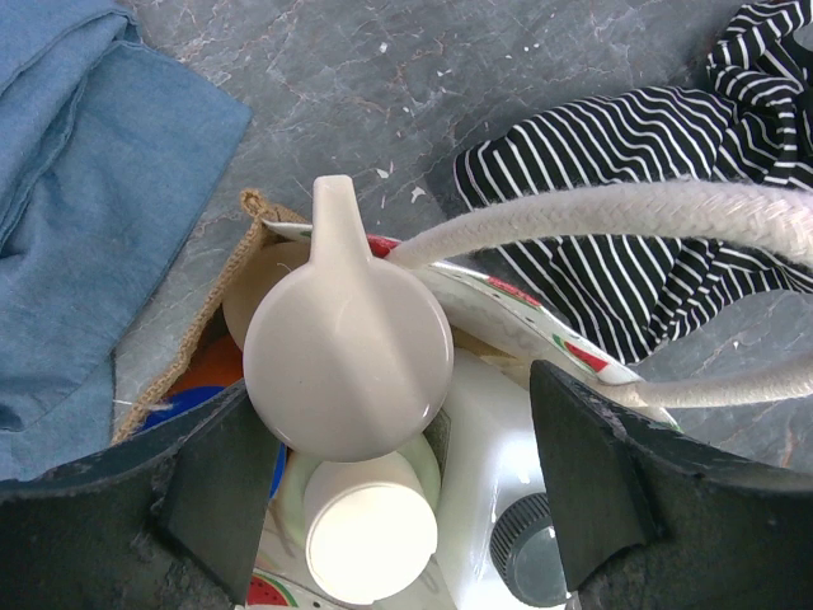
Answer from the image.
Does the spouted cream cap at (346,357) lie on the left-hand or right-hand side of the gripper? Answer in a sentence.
The side of the gripper that the spouted cream cap at (346,357) is on is the left.
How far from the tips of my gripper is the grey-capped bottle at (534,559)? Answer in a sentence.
The grey-capped bottle at (534,559) lies roughly 77 mm from the fingertips.
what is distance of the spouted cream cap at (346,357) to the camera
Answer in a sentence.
The camera sees the spouted cream cap at (346,357) at a depth of 110 mm.
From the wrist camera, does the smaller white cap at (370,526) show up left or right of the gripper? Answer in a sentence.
From the hand's current position, the smaller white cap at (370,526) is to the left.
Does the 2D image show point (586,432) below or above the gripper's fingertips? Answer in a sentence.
Point (586,432) appears below the gripper's fingertips in the 2D image.
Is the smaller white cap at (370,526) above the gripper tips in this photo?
No.
